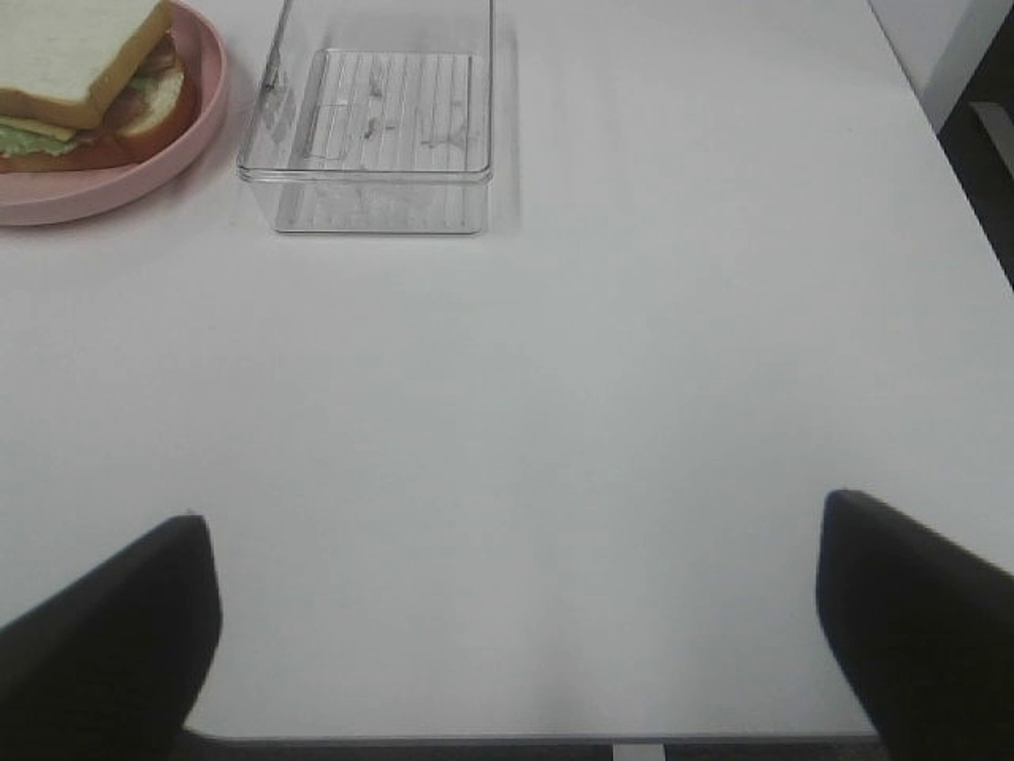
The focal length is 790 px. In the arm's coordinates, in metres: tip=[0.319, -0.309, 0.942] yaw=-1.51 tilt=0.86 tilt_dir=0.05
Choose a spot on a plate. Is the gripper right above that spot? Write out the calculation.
Plate: pixel (144, 176)
Spot straight below the gripper: (485, 698)
Gap right in the image ≈ -0.191 m
Gap up in the image ≈ 0.270 m
Image right, in the arm's axes = (cos(yaw), sin(yaw)) = (cos(-1.51), sin(-1.51)) = (0.061, -0.998)
Image up, in the arm's axes = (-sin(yaw), cos(yaw)) = (0.998, 0.061)
Move = gap right × image right + gap up × image up = -0.191 × (0.061, -0.998) + 0.270 × (0.998, 0.061) = (0.258, 0.207) m
New position = tip + move = (0.319, -0.309) + (0.258, 0.207) = (0.577, -0.102) m
Length of the move = √(0.258² + 0.207²) = 0.331 m
Lined up (within 0.02 m)? 0.331 ≥ 0.02, so no
